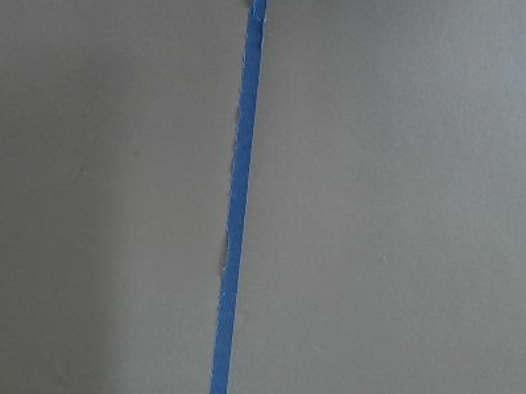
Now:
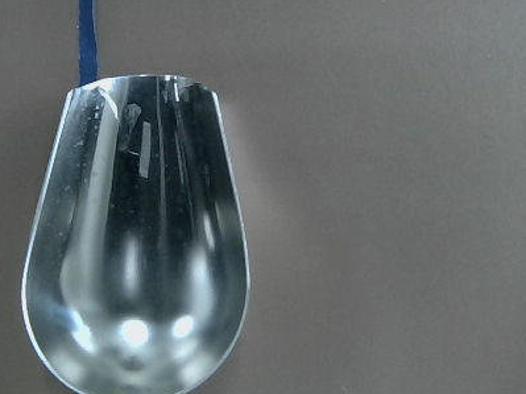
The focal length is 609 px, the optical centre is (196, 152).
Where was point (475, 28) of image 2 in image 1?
out of view
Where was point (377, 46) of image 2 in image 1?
out of view
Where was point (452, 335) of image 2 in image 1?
out of view
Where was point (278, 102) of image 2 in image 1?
out of view
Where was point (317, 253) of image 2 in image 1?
out of view
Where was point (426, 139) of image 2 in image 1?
out of view
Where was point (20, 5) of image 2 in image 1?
out of view
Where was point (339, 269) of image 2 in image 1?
out of view
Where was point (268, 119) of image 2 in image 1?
out of view
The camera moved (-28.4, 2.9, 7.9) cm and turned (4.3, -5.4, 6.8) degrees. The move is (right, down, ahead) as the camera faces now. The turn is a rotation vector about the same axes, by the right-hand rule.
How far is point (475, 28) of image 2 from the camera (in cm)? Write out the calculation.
In image 1: out of view, so can't triangulate
Estimated depth ≈ 29.3 cm
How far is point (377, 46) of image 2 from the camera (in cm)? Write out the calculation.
In image 1: out of view, so can't triangulate
Estimated depth ≈ 29.7 cm
